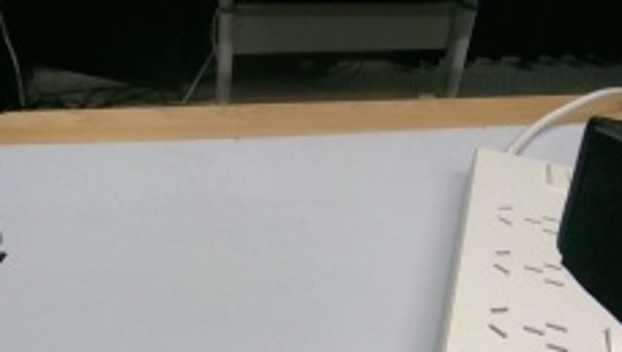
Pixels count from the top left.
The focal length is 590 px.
**Question:** For this photo, is the strip at (546, 315) or point (45, 126) closer to the camera? Answer in a sentence.
**Answer:** That's the strip at (546, 315).

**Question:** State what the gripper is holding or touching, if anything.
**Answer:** No gripper is clearly visible holding or touching anything.

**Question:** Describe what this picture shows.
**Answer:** A white power strip with a white cord lies on a pale, wood-edged tabletop, partly hidden by a black object at the right, with a dark background behind.

**Question:** How far apart, point to point, are point (45, 12) and the strip at (546, 315) (cm)? Answer in a sentence.
**Answer:** I get 200.3 centimetres.

**Question:** what's the real distance point (175, 252) to point (590, 96)
Answer in cm. Tell me briefly.
**Answer:** roughly 41.6 centimetres

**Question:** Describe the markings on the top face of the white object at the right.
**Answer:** Rows of dark, slanted socket slots

**Question:** Would you say point (175, 252) is behind point (64, 42), depth-wise, from the camera's view?
**Answer:** no

